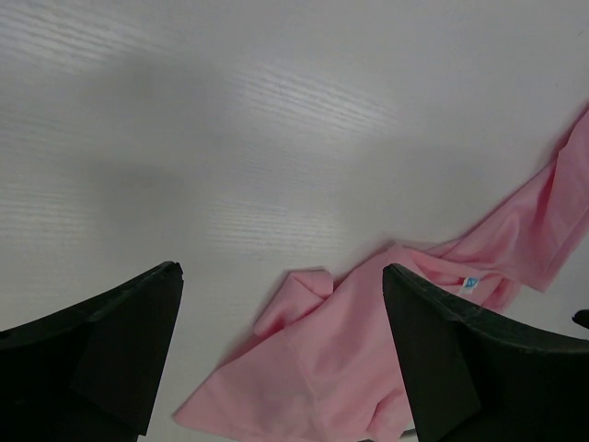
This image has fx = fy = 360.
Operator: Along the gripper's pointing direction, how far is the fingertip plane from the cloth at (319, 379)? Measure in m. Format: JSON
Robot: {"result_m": 0.010}
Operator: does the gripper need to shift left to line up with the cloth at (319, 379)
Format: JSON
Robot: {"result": false}
